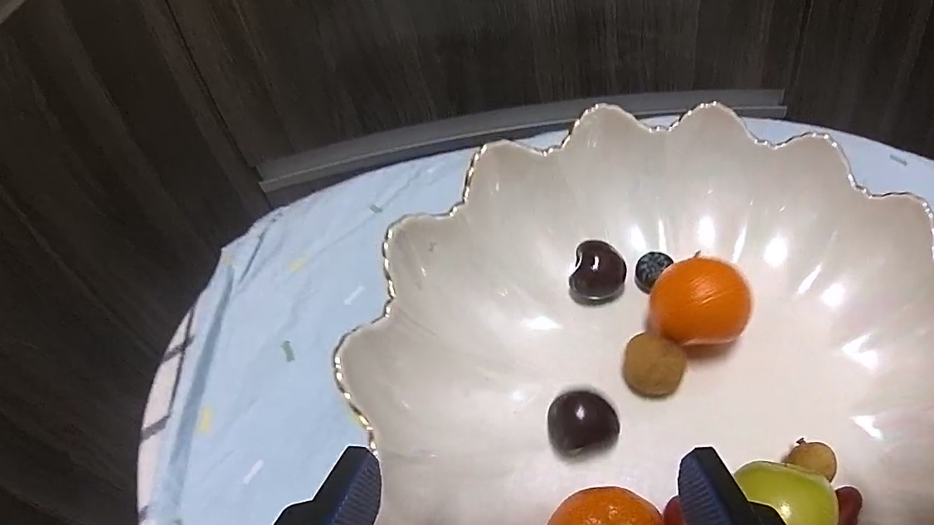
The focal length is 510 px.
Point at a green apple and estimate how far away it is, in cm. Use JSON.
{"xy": [797, 498], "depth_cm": 15.0}
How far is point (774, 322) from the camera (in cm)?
24.5
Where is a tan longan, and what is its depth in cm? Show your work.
Location: (654, 367)
Endpoints: (622, 354), (681, 379)
Span in the image = √((681 − 622)² + (379 − 354)²) = 64 px
True span ≈ 2.8 cm
Depth = focal length × true span / span in the image = 510 × 2.8 / 64 = 22.3 cm
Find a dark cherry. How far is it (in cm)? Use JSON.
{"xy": [595, 274], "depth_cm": 24.6}
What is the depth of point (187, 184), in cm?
47.0
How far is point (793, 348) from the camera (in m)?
0.234
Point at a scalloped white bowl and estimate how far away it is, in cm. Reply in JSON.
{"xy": [909, 340], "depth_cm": 20.3}
